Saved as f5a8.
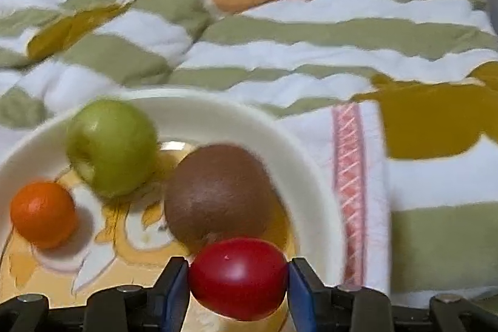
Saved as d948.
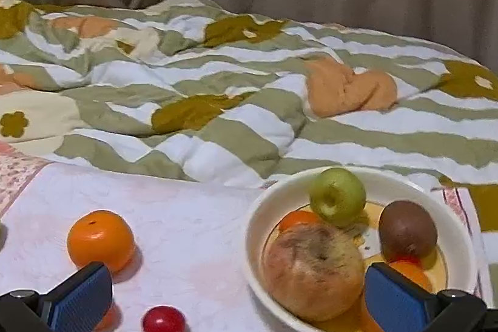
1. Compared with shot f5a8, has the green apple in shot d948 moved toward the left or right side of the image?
right
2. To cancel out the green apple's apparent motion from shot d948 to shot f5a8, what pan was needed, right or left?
left
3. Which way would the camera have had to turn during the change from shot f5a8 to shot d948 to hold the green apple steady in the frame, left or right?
right
